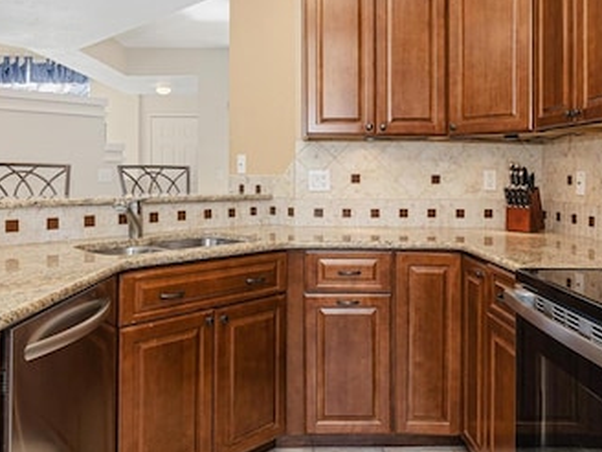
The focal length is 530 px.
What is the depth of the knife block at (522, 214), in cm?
262.7
